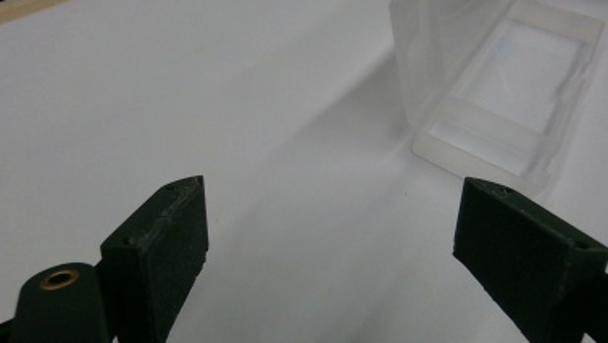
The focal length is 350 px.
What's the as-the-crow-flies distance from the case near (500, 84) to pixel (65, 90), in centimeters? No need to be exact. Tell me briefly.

Straight line: 32cm.

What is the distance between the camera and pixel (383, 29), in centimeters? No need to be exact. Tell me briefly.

31cm, roughly.

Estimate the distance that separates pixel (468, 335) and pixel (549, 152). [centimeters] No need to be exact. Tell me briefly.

Around 14cm.

